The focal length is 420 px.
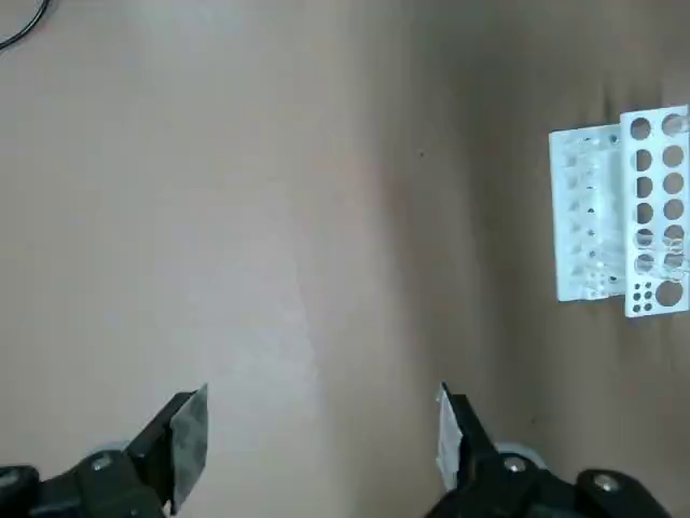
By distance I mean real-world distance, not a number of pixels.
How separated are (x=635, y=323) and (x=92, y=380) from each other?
0.74 metres

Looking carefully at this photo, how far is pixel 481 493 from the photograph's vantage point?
0.08 m

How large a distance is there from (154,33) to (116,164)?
6.52 inches

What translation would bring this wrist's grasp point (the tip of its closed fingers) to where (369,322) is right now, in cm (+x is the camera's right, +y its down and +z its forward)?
(3.8, 2.6, 40.2)

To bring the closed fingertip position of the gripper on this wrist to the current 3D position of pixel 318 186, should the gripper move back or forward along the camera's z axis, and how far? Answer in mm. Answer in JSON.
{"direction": "forward", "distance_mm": 377}

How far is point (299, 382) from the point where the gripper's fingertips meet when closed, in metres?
0.43

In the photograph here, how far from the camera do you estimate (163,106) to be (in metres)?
0.52

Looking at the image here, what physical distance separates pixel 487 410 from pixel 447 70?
0.45 m

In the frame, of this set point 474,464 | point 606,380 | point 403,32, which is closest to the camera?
point 474,464

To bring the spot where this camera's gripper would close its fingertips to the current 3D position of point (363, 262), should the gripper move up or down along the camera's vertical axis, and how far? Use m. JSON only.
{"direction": "up", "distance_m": 0.053}

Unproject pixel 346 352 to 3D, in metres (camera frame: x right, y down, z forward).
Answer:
(0.000, 0.118, 0.564)

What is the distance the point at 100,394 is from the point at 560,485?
61.9 cm

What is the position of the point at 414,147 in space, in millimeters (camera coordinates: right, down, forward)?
(85, -149, 529)

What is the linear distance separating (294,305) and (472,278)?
238 mm

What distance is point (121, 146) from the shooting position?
1.712 feet

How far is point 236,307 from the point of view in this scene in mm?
552

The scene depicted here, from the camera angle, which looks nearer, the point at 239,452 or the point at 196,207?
the point at 196,207

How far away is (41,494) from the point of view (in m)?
0.09

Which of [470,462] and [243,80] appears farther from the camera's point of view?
[243,80]

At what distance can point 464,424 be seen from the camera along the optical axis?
116mm

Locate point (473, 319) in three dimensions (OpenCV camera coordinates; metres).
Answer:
(0.170, 0.074, 0.561)

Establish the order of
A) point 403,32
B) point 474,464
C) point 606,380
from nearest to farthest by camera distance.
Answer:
1. point 474,464
2. point 403,32
3. point 606,380

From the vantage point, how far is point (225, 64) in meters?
0.51

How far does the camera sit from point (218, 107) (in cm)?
51.8

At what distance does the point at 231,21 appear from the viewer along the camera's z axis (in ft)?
1.66

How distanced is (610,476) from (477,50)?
53.7cm
